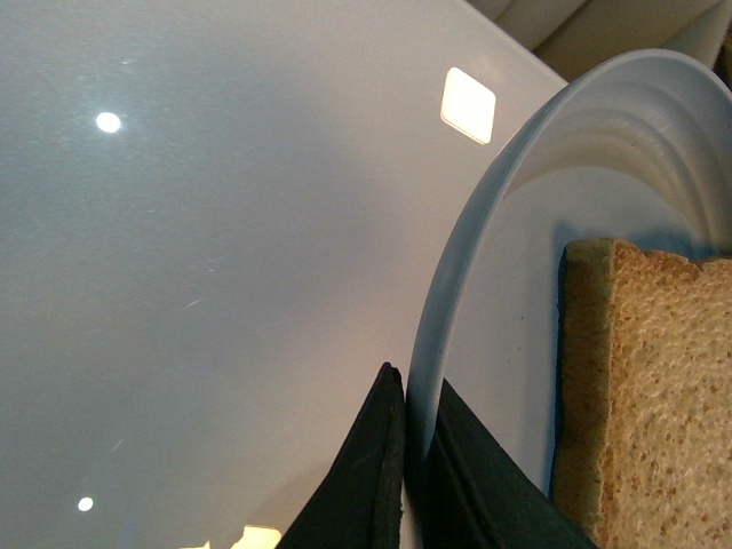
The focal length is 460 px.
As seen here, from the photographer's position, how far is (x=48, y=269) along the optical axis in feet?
0.861

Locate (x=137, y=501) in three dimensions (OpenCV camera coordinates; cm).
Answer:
(-13.5, 13.1, 26.8)

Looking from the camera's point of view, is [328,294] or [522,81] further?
[522,81]

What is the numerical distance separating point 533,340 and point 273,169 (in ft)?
0.907

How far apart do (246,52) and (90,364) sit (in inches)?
10.35

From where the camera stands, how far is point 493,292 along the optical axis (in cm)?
12.3

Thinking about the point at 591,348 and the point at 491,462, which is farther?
the point at 591,348

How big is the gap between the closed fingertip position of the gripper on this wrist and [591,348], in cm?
6.3

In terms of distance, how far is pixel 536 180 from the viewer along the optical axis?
0.133 metres

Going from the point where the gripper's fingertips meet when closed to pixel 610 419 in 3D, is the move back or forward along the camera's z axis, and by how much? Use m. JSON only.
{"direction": "forward", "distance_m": 0.022}

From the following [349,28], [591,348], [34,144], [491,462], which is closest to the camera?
[491,462]

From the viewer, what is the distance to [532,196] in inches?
5.18

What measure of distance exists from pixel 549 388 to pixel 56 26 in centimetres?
36.2

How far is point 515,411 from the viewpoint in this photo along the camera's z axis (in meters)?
0.126

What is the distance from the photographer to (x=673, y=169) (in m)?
0.167

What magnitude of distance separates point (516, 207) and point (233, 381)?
241mm

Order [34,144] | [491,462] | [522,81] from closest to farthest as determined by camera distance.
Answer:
[491,462] → [34,144] → [522,81]

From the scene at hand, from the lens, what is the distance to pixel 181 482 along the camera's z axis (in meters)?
0.282

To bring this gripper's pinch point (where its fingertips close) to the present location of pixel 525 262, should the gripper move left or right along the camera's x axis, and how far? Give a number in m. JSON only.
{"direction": "right", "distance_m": 0.037}

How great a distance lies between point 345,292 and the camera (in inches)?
14.48

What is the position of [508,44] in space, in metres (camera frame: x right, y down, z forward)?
(0.174, -0.286, 0.549)

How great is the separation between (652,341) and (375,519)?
115 mm

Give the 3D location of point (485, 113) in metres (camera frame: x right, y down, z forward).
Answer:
(0.134, -0.184, 0.502)

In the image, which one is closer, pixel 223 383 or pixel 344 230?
pixel 223 383

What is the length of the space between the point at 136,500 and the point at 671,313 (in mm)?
290

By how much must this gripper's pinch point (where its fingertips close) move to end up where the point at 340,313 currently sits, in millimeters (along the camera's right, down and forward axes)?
(-28, 6, 260)

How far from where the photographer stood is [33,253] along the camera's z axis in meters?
0.259
